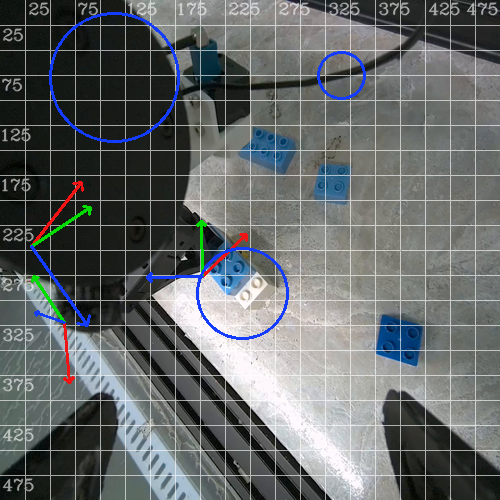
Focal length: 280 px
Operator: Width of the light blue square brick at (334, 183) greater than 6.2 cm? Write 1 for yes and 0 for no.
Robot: 0
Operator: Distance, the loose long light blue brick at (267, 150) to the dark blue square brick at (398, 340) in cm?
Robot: 21.0
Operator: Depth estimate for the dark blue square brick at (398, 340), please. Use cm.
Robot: 23.5
